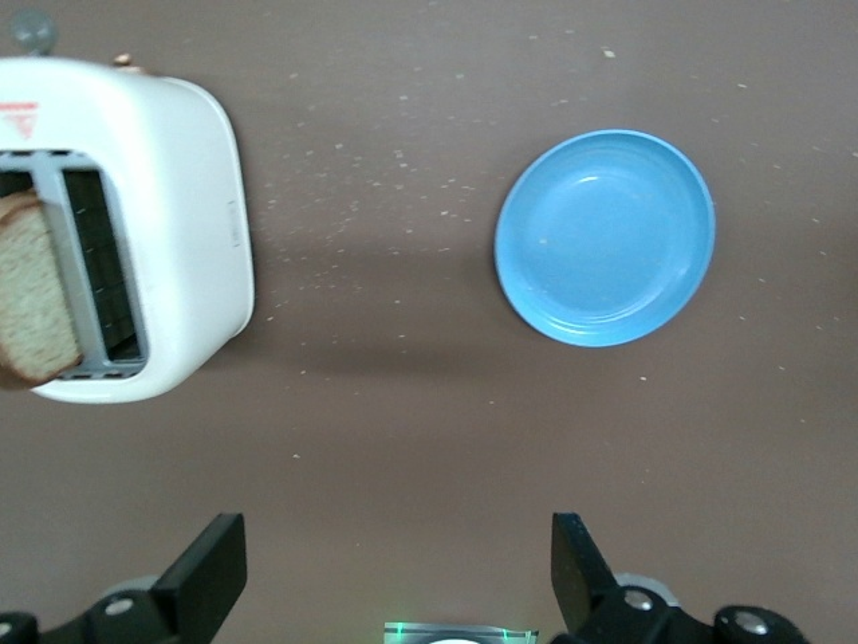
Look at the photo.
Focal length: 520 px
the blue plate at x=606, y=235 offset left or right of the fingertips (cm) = right by 17.1
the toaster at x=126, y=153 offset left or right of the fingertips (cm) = left by 17.4
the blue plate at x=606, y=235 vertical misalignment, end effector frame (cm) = up by 12.0
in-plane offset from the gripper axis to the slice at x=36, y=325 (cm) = left by 23.1 and up by 5.0
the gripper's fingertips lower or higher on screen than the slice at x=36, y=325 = lower
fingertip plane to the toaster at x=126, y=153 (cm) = 15.9
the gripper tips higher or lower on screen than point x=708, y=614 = higher
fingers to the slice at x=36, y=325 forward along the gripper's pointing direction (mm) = 153
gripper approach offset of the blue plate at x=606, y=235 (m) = 0.333
